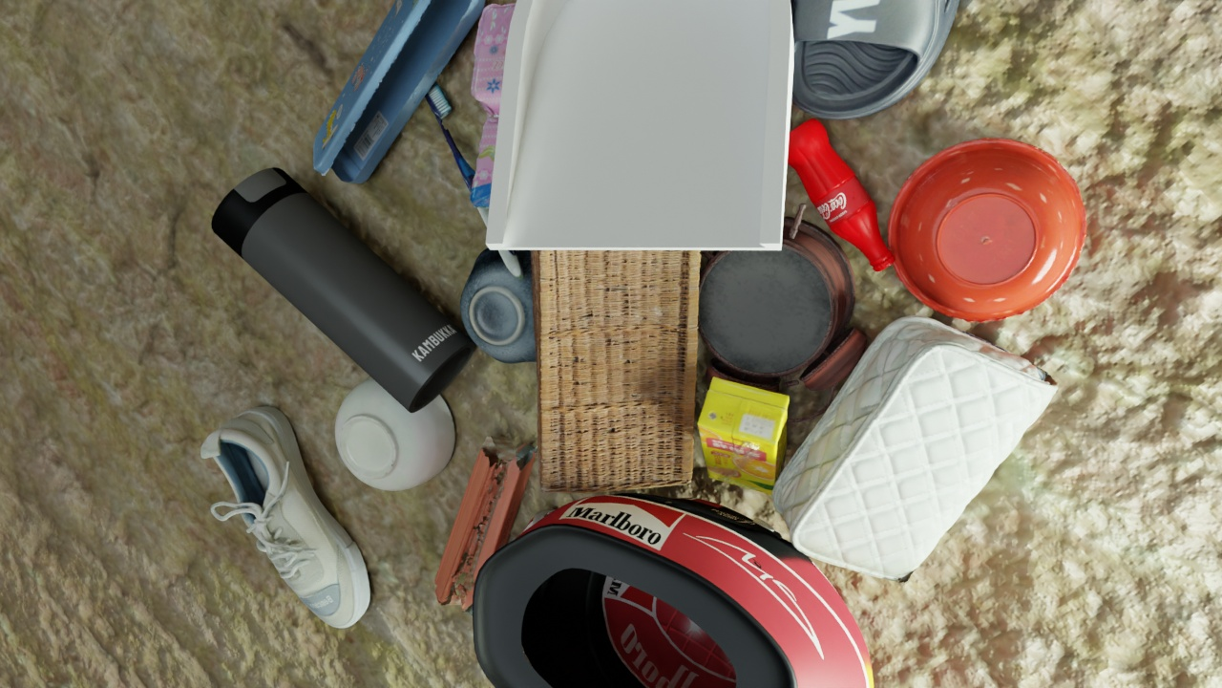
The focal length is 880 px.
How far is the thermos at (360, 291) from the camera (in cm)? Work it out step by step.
Edges: (235, 187), (450, 383)
True size across the view ≈ 25.6 cm
Size in the image = √((450 - 235)² + (383 - 187)²) = 291 px
Distance from the camera = focal length · true size / size in the image = 880 · 25.6 / 291 = 77.4 cm
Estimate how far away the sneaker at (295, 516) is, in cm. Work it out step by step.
Edges: (231, 418), (345, 628)
True size across the view ≈ 23.6 cm
Size in the image = √((345 - 231)² + (628 - 418)²) = 239 px
Distance from the camera = focal length · true size / size in the image = 880 · 23.6 / 239 = 86.9 cm
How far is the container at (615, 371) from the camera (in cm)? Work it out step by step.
Edges: (617, 250), (615, 491)
True size across the view ≈ 18.3 cm
Size in the image = √((617 - 615)² + (491 - 250)²) = 241 px
Distance from the camera = focal length · true size / size in the image = 880 · 18.3 / 241 = 66.8 cm
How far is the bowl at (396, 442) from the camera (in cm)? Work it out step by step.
Edges: (334, 435), (456, 435)
True size across the view ≈ 11.2 cm
Size in the image = 456 - 334 = 122 px
Distance from the camera = focal length · true size / size in the image = 880 · 11.2 / 122 = 80.8 cm
